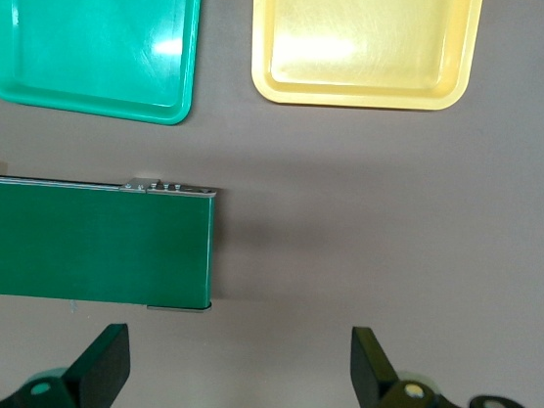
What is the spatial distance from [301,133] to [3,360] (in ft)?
1.902

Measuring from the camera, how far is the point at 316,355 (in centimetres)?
59.0

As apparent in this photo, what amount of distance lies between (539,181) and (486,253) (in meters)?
0.122

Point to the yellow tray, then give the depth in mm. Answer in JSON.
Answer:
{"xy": [370, 30], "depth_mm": 466}

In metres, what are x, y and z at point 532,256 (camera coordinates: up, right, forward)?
(-0.077, 0.379, 0.549)

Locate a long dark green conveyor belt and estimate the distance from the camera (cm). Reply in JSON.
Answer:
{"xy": [81, 250], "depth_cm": 46.6}

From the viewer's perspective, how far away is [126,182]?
1.693 feet

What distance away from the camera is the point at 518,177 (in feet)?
1.699

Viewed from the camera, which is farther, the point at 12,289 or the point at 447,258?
the point at 447,258

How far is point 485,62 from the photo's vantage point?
0.478m

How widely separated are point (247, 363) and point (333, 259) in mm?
216

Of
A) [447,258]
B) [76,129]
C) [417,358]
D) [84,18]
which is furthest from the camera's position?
[417,358]

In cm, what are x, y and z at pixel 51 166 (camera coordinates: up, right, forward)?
(5.1, -30.1, 50.9)

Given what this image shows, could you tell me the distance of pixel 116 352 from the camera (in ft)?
0.455

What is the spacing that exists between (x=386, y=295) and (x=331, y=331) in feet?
0.327

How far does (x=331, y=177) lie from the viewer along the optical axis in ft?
1.692

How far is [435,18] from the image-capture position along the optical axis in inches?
18.19

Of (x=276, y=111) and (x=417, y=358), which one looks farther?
(x=417, y=358)

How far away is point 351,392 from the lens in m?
0.609
